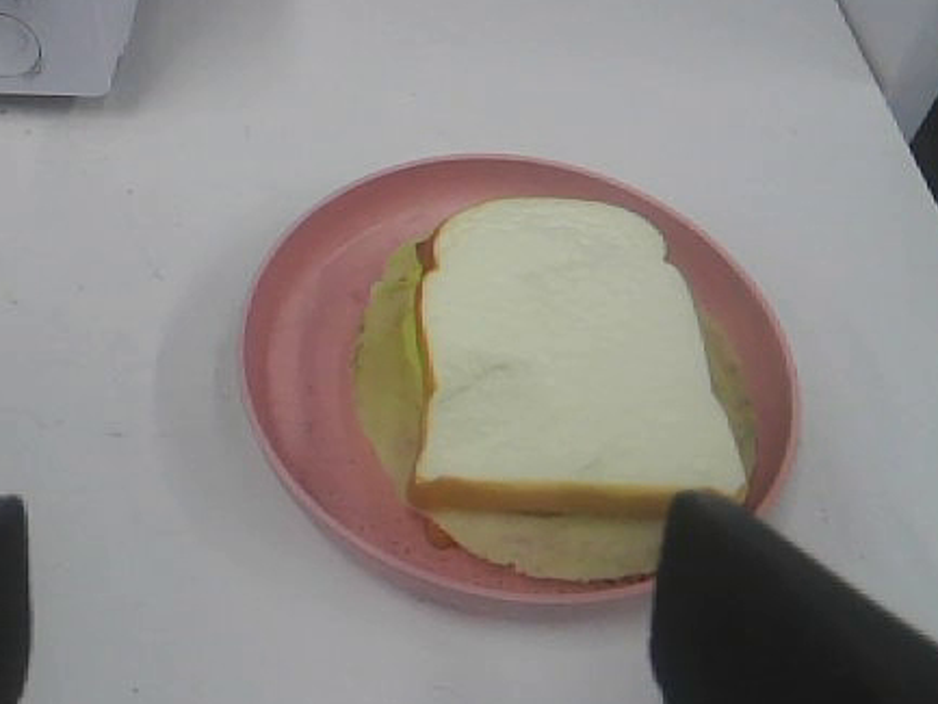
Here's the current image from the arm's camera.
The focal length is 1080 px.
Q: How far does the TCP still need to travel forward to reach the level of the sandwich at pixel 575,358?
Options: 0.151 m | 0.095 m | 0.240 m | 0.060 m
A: 0.240 m
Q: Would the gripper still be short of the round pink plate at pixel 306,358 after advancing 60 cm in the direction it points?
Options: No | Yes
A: No
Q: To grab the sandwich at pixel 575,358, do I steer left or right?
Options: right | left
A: right
